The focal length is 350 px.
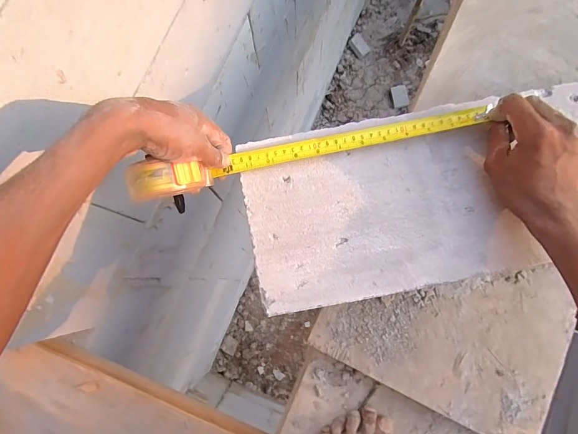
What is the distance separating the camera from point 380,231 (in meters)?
0.38

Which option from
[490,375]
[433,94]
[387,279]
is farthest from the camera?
[433,94]

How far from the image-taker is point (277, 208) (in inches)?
15.23

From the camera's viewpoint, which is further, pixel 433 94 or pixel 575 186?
pixel 433 94

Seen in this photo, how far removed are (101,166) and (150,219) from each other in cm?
42.4

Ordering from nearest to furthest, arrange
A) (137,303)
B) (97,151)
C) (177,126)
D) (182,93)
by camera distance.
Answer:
(97,151), (177,126), (182,93), (137,303)

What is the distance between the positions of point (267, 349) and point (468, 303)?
1.94 metres

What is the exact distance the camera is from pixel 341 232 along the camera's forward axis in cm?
37.9

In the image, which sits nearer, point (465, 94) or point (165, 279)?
point (465, 94)

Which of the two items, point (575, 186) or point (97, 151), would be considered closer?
point (97, 151)

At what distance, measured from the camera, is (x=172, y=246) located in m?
0.82

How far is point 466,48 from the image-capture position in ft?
1.70

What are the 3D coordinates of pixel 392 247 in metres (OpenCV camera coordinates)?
(0.111, 0.033, 0.373)

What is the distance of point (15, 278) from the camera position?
0.22 metres

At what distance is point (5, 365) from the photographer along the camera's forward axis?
1.794 feet

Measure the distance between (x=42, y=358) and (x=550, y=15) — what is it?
0.96m

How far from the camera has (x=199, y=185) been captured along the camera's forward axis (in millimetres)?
366

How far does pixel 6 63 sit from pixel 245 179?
0.786 ft

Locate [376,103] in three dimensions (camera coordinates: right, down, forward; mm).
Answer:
(641, -833, 2533)

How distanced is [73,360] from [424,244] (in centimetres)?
56.3

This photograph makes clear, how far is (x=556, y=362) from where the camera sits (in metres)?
0.43

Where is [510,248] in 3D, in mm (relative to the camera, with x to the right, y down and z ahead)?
(239, 34, 373)

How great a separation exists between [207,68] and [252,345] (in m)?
1.93
